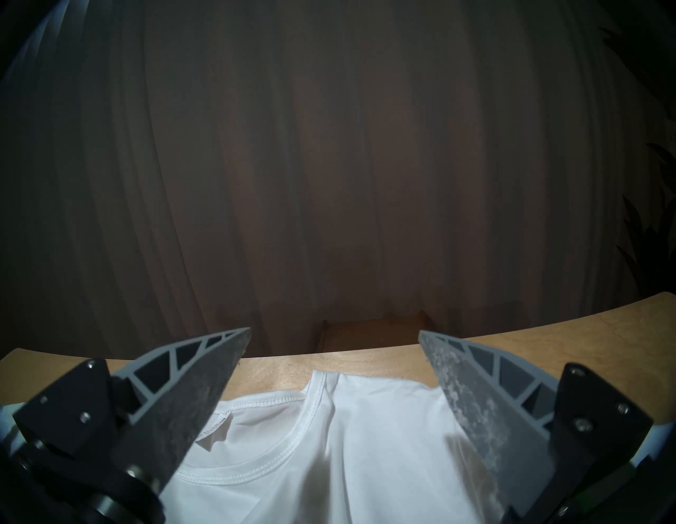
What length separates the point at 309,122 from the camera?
754 mm

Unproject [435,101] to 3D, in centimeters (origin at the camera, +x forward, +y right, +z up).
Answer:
(68.6, 29.1, 45.8)

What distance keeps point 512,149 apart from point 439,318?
0.610 meters

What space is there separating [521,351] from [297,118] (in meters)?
0.794

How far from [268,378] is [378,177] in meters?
0.682

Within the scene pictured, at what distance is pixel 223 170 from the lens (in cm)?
80.6

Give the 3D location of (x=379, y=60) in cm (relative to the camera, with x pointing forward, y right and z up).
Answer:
(67.3, 12.9, 57.5)

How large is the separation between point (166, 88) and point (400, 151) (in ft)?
2.581

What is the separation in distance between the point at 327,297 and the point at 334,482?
79.1cm

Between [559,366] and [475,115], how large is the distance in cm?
73.3

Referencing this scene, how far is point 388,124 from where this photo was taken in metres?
0.730

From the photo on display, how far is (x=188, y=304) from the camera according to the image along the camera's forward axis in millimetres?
930

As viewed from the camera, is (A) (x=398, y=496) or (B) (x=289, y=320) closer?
(A) (x=398, y=496)

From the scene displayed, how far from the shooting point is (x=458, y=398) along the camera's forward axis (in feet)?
0.263

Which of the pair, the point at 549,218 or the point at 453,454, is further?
the point at 549,218

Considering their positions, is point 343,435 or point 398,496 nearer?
point 398,496

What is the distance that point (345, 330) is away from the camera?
97.5 centimetres

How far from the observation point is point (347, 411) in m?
0.201

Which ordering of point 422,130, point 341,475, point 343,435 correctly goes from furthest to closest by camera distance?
point 422,130
point 343,435
point 341,475

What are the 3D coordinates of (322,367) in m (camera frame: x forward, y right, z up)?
(0.262, -0.012, -0.112)

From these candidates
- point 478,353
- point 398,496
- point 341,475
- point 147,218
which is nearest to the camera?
point 478,353

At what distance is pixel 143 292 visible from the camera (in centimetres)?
92.9

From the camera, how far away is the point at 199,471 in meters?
0.159
